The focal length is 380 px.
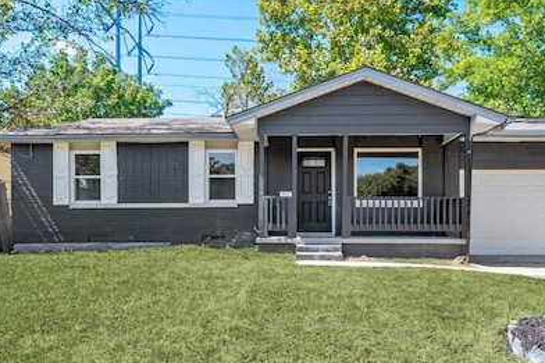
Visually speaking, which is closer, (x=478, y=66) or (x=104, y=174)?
(x=104, y=174)

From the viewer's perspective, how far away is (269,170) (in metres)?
9.26

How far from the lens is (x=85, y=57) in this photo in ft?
38.5

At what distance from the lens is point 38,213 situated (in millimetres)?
9716

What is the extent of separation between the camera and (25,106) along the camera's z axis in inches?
445

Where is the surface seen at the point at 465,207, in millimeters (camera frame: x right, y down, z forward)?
(4096, 556, 7582)

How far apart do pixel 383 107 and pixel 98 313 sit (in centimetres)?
612

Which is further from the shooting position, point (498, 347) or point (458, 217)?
point (458, 217)

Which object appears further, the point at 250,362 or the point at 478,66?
the point at 478,66

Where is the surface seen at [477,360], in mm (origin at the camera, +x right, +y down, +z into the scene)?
(1788, 1553, 3102)

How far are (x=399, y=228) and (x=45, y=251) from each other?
8154mm

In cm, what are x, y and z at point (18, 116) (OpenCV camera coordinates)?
(-719, -188, 1151)

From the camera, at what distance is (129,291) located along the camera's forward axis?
17.0 feet

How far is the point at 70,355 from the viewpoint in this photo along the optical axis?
343 cm

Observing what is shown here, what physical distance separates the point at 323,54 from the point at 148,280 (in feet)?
46.5

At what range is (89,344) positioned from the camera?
365cm

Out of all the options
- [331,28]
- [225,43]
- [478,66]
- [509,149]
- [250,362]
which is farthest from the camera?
[225,43]

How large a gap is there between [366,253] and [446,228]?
181 cm

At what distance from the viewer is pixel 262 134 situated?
26.0 feet

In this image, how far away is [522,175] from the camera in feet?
27.9

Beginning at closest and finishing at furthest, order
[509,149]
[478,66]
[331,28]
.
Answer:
[509,149]
[478,66]
[331,28]

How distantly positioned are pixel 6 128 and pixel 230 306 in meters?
10.6

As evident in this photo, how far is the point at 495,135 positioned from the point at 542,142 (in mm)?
1351
